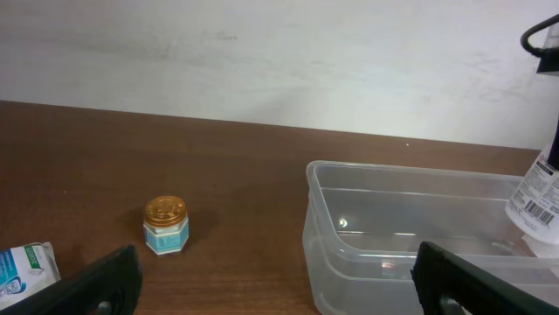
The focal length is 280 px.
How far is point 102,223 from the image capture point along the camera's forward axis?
0.321 m

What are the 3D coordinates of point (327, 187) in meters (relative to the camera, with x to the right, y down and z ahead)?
(0.054, 0.034, 0.327)

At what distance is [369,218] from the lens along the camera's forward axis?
0.356m

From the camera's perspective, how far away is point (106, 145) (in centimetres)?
46.5

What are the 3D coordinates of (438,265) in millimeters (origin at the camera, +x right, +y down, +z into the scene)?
(46, 31, 82)

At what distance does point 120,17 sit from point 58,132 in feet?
0.755

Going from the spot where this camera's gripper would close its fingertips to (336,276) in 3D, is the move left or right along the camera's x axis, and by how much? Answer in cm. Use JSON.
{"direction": "right", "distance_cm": 4.9}

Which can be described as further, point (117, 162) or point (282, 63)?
point (282, 63)

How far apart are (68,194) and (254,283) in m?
0.264

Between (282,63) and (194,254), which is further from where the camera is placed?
(282,63)

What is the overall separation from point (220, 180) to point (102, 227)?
0.161m

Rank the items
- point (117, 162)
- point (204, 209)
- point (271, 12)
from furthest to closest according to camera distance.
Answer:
1. point (271, 12)
2. point (117, 162)
3. point (204, 209)

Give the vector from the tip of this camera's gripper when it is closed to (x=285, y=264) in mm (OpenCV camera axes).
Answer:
(6, 81, 211)

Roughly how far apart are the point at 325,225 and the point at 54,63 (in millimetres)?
598

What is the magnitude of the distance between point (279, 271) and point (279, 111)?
396 millimetres

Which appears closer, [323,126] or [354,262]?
[354,262]

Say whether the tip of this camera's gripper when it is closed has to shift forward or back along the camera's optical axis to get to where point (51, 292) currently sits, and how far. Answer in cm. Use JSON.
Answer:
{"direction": "back", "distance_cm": 3.2}

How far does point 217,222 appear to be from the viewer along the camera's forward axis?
1.144ft

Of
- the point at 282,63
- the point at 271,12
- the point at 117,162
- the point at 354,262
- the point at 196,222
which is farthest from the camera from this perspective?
the point at 282,63

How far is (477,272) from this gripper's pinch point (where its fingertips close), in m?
0.057

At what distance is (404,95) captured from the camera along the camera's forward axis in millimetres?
635

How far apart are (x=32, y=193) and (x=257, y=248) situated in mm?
286

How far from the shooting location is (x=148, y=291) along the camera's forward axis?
0.258 metres

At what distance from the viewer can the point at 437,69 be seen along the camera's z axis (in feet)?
2.007

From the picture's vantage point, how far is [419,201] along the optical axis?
0.349 meters

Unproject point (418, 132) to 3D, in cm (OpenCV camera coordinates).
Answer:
(33.5, -6.2, 68.5)

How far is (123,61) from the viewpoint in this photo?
543mm
